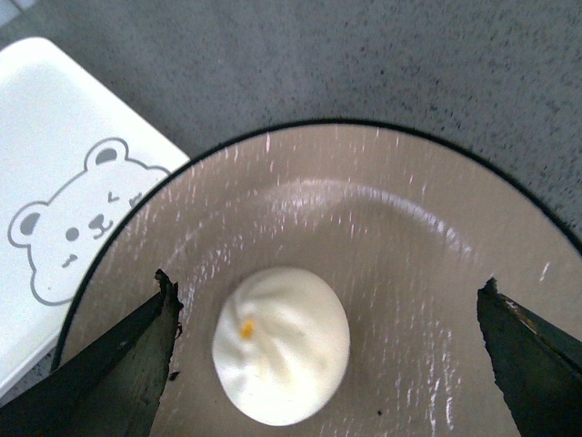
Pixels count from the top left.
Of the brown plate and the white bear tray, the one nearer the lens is the brown plate.
